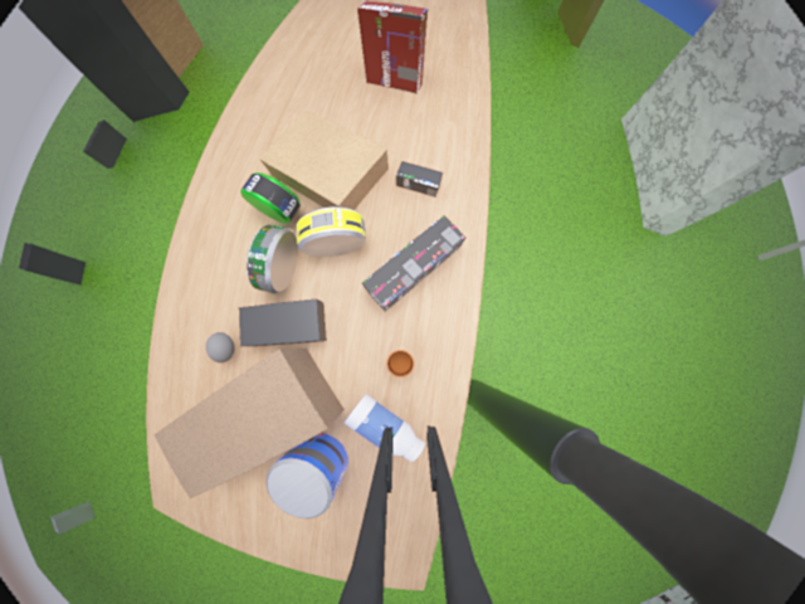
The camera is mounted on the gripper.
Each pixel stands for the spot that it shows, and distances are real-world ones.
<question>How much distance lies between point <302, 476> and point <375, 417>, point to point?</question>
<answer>around 0.109 metres</answer>
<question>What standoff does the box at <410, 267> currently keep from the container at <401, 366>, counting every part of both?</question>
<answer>around 0.050 metres</answer>
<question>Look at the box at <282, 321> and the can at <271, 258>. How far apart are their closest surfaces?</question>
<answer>around 0.011 metres</answer>
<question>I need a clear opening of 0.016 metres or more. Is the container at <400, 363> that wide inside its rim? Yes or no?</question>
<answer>yes</answer>
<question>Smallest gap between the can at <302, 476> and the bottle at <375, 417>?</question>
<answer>around 0.032 metres</answer>
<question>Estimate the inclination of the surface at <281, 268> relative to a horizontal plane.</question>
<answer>around 90°</answer>
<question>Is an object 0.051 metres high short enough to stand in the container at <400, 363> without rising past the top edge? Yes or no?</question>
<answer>no</answer>
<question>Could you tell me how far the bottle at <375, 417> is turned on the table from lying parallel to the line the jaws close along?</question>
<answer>around 38°</answer>
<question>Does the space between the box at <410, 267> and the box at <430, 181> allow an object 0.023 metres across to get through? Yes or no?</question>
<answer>yes</answer>
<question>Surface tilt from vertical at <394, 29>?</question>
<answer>around 0°</answer>
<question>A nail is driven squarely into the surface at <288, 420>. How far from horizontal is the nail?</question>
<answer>around 90°</answer>
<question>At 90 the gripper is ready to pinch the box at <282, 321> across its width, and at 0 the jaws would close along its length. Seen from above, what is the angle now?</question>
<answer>around 4°</answer>
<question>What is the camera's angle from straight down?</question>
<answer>around 8°</answer>
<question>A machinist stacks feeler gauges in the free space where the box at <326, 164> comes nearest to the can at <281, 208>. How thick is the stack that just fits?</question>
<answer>around 0.017 metres</answer>
